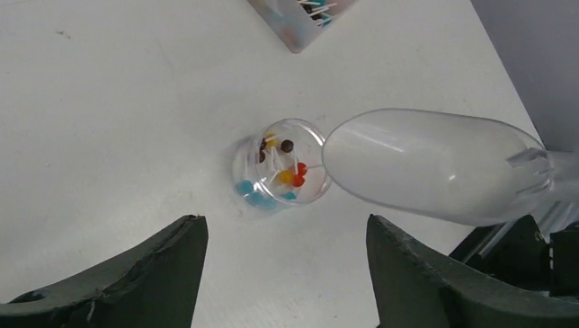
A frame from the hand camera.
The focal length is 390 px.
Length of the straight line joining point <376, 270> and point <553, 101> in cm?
74.6 cm
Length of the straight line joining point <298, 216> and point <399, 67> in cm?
26.7 cm
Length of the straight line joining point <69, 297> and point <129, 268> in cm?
2.1 cm
